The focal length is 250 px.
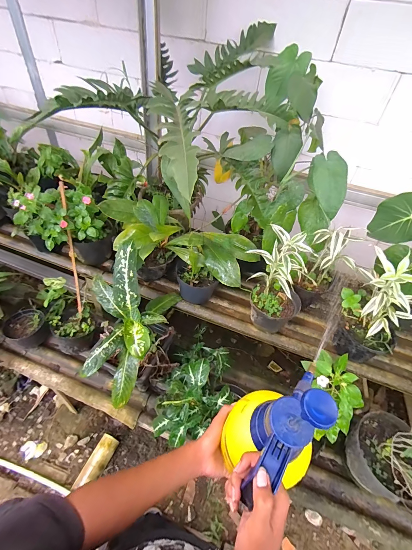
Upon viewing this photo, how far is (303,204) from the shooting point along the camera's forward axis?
867mm

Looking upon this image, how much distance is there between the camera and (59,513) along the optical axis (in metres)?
0.333

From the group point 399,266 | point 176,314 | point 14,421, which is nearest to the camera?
point 399,266

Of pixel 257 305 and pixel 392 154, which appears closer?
pixel 257 305

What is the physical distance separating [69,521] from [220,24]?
5.648 ft

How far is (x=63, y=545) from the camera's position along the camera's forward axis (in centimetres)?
29.8

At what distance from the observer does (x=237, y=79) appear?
861 millimetres

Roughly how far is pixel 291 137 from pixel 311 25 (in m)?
0.666

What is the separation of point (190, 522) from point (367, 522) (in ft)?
2.404

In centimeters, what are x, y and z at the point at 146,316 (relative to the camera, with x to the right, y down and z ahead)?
(-19.8, 13.7, 86.8)

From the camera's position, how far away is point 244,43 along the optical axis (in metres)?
1.034

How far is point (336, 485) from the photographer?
2.946ft

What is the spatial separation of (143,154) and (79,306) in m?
0.779

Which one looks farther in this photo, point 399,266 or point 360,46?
point 360,46

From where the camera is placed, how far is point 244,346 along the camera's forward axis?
186.4 cm

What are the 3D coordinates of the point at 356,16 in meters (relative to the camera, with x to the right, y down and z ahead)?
(0.609, -1.042, 0.969)

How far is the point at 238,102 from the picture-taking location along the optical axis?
33.31 inches

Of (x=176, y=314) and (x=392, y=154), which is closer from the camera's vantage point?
(x=392, y=154)

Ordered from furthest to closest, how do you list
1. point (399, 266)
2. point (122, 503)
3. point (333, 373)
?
point (333, 373) → point (399, 266) → point (122, 503)

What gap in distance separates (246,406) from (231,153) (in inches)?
31.74

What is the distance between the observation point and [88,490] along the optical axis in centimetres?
37.8

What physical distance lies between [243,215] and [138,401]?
0.838 metres

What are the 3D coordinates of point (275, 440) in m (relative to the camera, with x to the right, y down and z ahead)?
(0.083, 0.196, 0.310)
